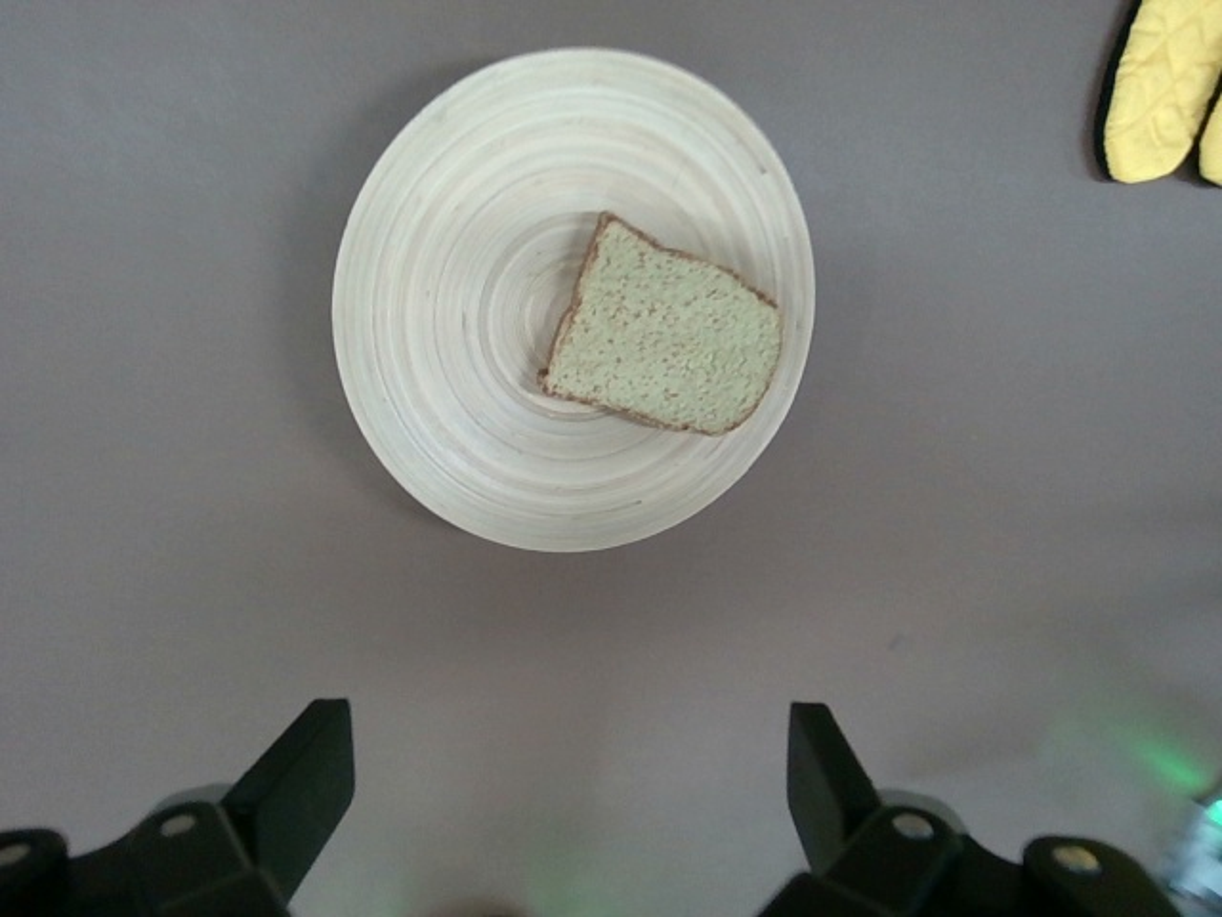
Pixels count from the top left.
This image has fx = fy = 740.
**Choose which is wider in reality, the plate at pixel (478,209) or the bread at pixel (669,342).
(1) the bread (2) the plate**
2

**The plate at pixel (478,209) is fixed in place; which horizontal direction should the bread be shifted to reach it?
(1) right (2) left**
2

